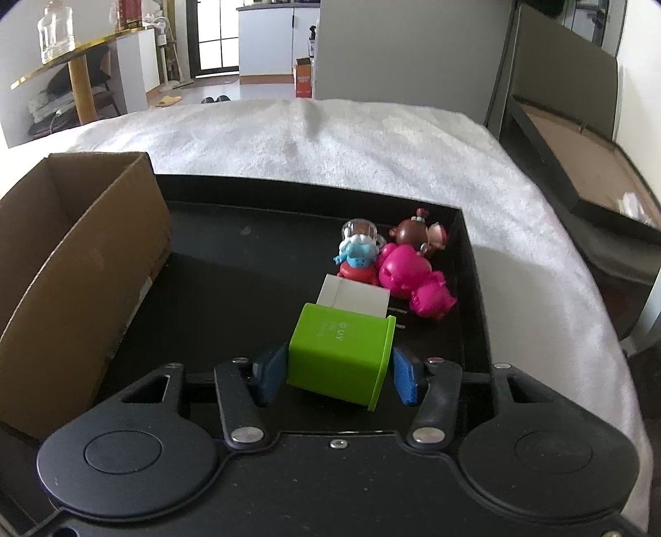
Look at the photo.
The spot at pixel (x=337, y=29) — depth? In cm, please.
Looks like 100.9 centimeters.
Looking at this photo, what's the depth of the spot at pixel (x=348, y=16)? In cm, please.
Approximately 96.3 centimeters.
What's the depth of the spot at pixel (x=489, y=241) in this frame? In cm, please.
The depth is 26.0 centimeters.
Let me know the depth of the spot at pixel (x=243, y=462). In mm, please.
The spot at pixel (x=243, y=462) sits about 47 millimeters away.
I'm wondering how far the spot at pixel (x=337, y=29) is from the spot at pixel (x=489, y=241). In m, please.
Somewhere around 1.256 meters.
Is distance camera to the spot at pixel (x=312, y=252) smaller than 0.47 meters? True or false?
True.
